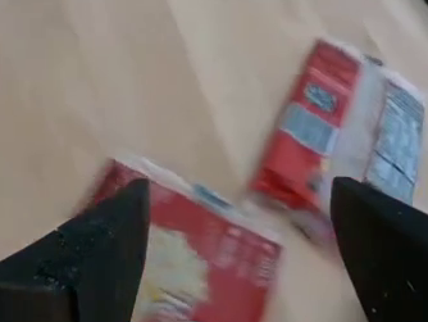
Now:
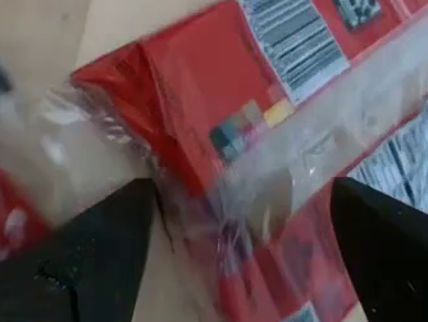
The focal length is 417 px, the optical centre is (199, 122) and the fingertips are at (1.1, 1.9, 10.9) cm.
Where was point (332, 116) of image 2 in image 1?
[344, 154]
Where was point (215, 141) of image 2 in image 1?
[309, 187]
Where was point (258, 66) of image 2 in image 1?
[306, 150]
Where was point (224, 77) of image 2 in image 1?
[299, 162]
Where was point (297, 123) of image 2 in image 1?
[334, 164]
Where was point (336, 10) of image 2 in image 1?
[320, 109]
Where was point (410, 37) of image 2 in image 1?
[356, 101]
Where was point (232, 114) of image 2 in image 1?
[309, 174]
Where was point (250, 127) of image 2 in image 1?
[318, 175]
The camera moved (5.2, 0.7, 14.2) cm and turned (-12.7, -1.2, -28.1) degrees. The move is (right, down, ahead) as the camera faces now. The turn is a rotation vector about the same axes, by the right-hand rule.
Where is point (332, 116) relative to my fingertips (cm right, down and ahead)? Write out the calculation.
Same point in image 1: (344, 154)
Lens distortion: small, but the point shifts too little to triangulate reliably
Estimated depth ≈ 12.1 cm
Right of the camera = (x - centre x) * depth / focal length = (332 - 199) * 12.1 / 417 = 3.9 cm
Down from the camera = (y - centre y) * depth / focal length = (116 - 122) * 12.1 / 417 = -0.2 cm
Offset = (right, down, depth) - fingertips = (3.9, -0.2, 12.1) - (1.1, 1.9, 10.9) = (2.8, -2.1, 1.2) cm
Between the fingers? no
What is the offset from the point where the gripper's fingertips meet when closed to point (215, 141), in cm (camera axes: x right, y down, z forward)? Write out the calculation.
Same point in image 1: (309, 187)
Lens distortion: small
Without the rotation = (309, 187) rotated by (12.7, 1.2, 28.1) degrees = (295, 143)
Shift in x = 295 - 215 = 80 px
Pixels from centre = 295 - 199 = 96 px
Depth = (focal length * move right - pixels from centre * move ahead) / shift = (417 * 5.2 - 96 * 14.2) / 80 = (2168.4 - 1363.2) / 80 = 805.2 / 80 = 10.1 cm
Right of the camera = (x - centre x) * depth / focal length = (215 - 199) * 10.1 / 417 = 0.4 cm
Down from the camera = (y - centre y) * depth / focal length = (141 - 122) * 10.1 / 417 = 0.5 cm
Offset = (right, down, depth) - fingertips = (0.4, 0.5, 10.1) - (1.1, 1.9, 10.9) = (-0.7, -1.4, -0.8) cm
Between the fingers? maybe
